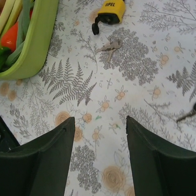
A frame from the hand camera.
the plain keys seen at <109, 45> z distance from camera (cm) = 31.6
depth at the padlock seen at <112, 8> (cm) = 30.3
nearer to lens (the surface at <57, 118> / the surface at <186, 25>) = surface at <186, 25>
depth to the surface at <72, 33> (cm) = 36.9
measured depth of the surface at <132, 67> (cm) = 29.3
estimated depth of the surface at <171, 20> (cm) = 28.1
